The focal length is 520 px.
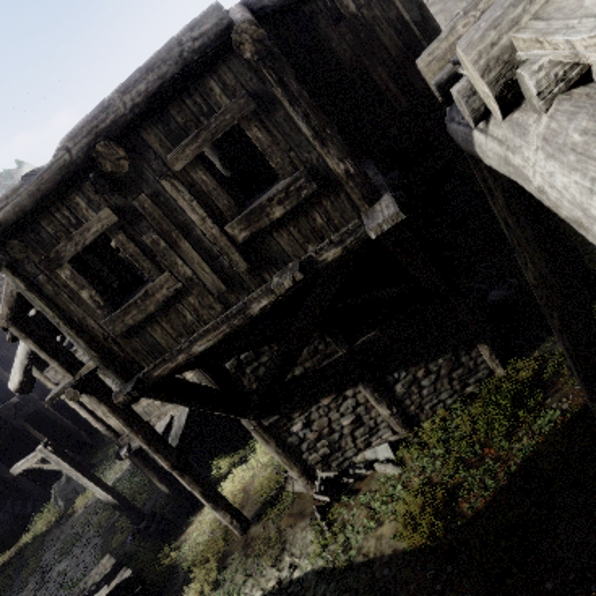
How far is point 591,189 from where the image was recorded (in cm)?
164

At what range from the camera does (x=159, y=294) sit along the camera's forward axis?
24.9 feet

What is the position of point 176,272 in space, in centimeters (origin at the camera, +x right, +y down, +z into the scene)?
(-166, -35, 745)

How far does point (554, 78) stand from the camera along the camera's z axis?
2103 mm

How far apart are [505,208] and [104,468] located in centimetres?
2438

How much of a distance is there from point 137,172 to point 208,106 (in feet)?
4.18

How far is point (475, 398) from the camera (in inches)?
414

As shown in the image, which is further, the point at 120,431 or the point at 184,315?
the point at 120,431

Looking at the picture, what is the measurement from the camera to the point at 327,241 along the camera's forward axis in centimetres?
717

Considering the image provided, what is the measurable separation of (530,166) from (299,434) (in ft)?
31.6

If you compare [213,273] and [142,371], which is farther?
[142,371]

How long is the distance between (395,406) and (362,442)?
3.87 ft

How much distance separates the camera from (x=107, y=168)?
694 cm

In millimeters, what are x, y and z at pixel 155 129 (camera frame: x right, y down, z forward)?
(-1757, -2105, 6796)

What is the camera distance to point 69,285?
25.1 ft

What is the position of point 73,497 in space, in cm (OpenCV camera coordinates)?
(-967, 875, 2339)

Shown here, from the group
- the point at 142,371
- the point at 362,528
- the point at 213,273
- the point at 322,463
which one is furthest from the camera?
the point at 322,463

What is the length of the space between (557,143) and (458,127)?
6.88 feet

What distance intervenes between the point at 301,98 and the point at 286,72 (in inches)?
13.5

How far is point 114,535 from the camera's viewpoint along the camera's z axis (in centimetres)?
1802

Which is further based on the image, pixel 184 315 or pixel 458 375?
pixel 458 375

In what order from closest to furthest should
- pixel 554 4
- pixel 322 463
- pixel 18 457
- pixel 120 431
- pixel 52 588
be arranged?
1. pixel 554 4
2. pixel 322 463
3. pixel 120 431
4. pixel 52 588
5. pixel 18 457

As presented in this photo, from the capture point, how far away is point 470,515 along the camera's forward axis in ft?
26.1
